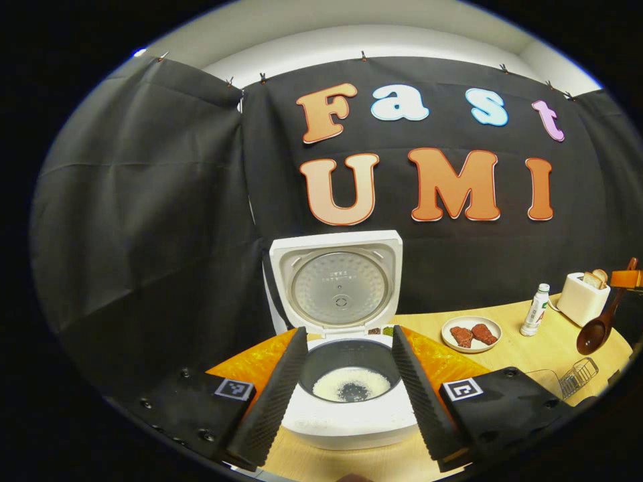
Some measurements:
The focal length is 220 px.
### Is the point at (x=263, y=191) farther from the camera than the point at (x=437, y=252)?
yes

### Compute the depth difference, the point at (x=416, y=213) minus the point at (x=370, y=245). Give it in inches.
approx. 14.3 inches

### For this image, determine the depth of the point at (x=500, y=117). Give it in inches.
approx. 19.0 inches

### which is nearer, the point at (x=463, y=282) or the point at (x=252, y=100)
the point at (x=463, y=282)

